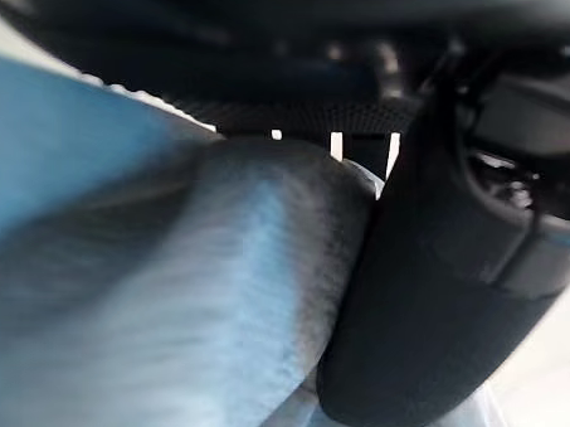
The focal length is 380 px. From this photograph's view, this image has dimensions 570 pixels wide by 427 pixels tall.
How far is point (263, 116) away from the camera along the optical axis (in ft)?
0.238

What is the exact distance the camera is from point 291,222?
0.238ft

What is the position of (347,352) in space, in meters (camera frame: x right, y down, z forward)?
(0.012, 0.026, 0.070)

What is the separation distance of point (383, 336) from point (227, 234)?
3.3cm

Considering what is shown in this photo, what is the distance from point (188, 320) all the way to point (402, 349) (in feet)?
0.121

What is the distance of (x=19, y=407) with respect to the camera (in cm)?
5.4

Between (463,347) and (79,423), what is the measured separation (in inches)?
2.33

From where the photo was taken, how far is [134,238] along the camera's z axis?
0.231 ft

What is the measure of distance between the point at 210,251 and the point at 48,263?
2.5 cm

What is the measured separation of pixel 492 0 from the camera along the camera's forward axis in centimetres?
4.3

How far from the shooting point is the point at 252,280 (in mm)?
68

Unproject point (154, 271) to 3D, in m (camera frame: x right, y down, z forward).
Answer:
(-0.021, 0.010, 0.066)

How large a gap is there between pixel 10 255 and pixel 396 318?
62 mm

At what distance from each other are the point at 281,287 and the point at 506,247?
0.128ft

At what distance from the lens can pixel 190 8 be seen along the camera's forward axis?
0.053 m

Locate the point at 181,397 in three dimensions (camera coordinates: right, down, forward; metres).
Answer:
(-0.016, 0.028, 0.059)

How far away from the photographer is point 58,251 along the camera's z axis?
69 mm

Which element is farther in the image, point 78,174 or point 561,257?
point 78,174

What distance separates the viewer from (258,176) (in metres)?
0.075
